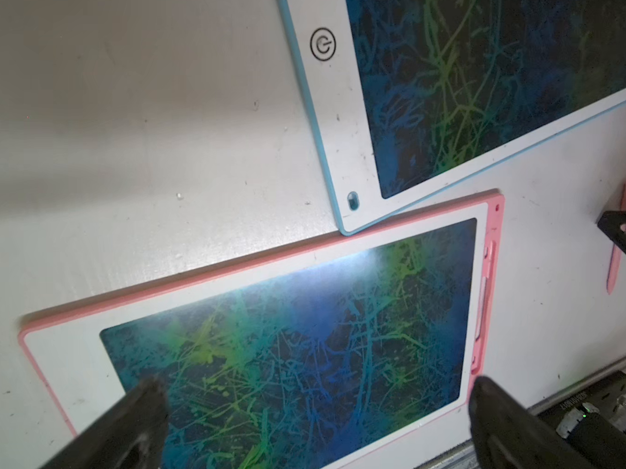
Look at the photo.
Measured in 3D, the distance from the point at (x=272, y=120) to the pink tablet near (x=293, y=325) is 11.5 cm.
The stylus near (x=614, y=271) is at a depth of 31.7 cm.
The straight-line distance between the stylus near (x=614, y=271) and the point at (x=311, y=15) is 38.2 cm.
By my estimate, the pink tablet near (x=293, y=325) is 19.6 cm from the camera.
